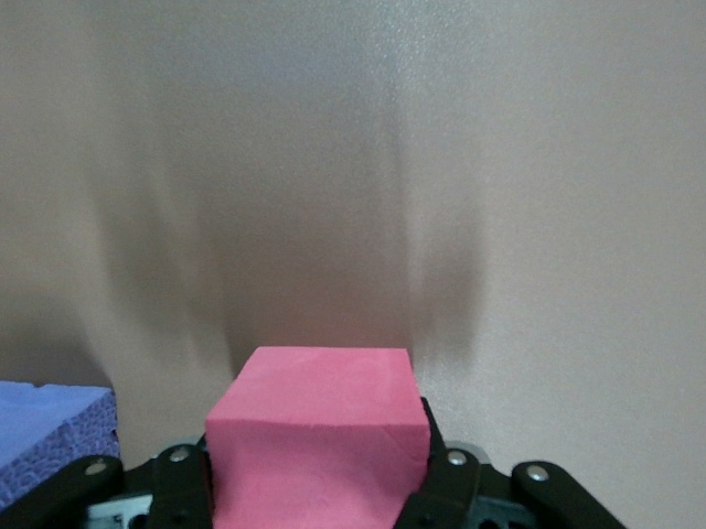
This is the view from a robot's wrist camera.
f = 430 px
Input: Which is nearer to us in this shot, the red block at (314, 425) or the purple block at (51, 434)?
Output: The red block sits closer.
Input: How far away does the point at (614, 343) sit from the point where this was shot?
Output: Its depth is about 16.4 centimetres.
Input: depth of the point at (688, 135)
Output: It's about 15.0 centimetres away.
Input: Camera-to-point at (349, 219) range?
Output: Around 16.0 centimetres.
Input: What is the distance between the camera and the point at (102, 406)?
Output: Around 16.9 centimetres.
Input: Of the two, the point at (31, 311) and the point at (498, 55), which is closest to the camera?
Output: The point at (498, 55) is closest.
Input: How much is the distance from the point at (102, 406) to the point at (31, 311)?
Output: About 4.8 centimetres.
